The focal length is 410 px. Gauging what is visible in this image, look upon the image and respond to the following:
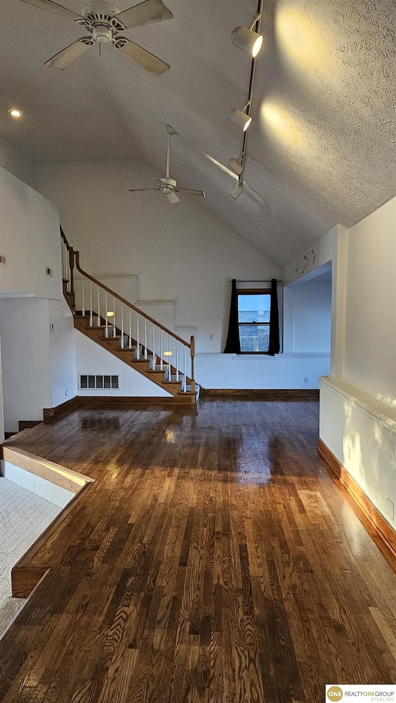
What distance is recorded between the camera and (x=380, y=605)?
2201mm

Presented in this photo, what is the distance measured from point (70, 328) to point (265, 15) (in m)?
6.03

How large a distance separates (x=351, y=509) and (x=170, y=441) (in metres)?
2.52

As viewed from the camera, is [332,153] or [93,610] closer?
[93,610]

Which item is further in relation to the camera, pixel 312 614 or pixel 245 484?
pixel 245 484

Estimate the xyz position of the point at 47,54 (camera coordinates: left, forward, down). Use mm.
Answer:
(1919, 5293, -3806)

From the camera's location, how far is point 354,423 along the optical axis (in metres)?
3.63

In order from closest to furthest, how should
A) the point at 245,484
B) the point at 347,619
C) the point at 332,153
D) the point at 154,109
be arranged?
the point at 347,619 < the point at 332,153 < the point at 245,484 < the point at 154,109

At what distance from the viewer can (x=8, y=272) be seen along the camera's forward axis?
534 centimetres

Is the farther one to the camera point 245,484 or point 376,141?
point 245,484

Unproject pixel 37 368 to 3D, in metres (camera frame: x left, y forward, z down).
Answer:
(2.55, 6.58, 0.27)

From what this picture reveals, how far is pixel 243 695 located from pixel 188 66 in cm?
444

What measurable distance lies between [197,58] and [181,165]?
3644 mm

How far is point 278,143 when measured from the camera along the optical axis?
144 inches

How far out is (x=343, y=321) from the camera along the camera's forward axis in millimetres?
4543

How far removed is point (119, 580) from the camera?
241 cm

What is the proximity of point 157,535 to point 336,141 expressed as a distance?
3.08 metres

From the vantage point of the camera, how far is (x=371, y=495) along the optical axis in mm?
3164

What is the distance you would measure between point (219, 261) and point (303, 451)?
5117 mm

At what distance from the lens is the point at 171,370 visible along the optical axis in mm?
8594

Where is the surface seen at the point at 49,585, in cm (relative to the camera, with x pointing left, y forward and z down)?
(85, 238, 134)

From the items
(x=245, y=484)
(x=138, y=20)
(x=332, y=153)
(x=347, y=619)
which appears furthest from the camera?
(x=245, y=484)

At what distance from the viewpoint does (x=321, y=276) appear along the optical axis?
7656mm
